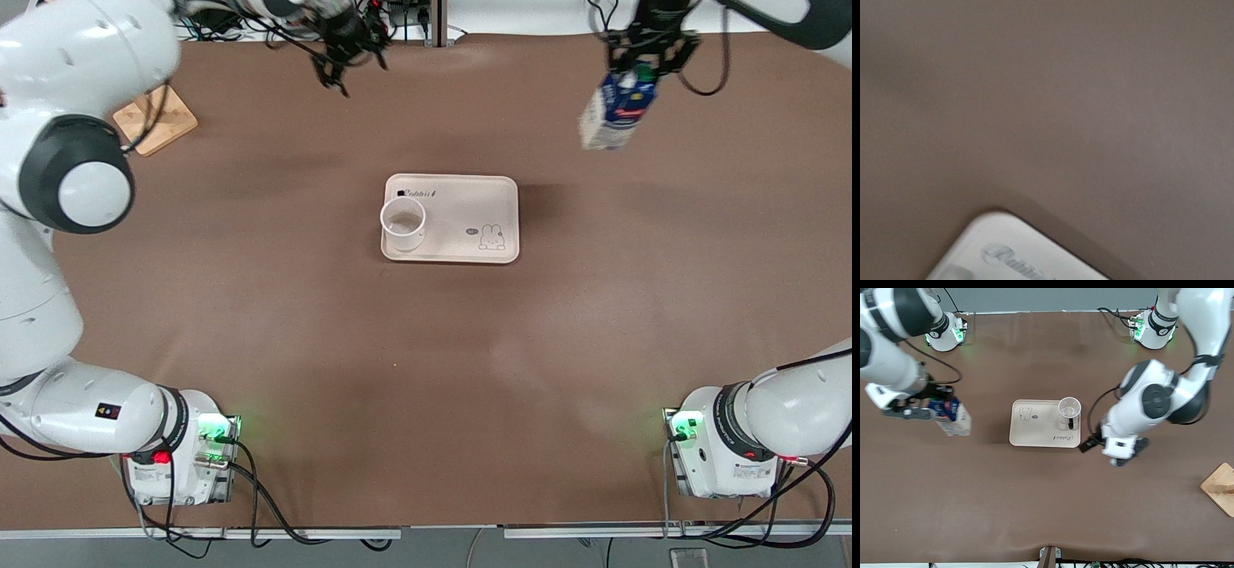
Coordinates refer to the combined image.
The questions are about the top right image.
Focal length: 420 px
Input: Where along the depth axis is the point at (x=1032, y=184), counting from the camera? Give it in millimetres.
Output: 408 mm or so.
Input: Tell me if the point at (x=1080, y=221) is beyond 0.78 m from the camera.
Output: nope
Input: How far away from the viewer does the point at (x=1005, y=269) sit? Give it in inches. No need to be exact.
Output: The point at (x=1005, y=269) sits about 17 in away.
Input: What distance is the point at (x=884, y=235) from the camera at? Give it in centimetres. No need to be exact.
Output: Somewhere near 40 cm.
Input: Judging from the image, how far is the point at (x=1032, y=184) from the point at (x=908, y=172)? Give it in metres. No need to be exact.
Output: About 0.12 m, straight-line.
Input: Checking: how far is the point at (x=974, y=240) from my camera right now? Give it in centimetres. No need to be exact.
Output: Roughly 41 cm.
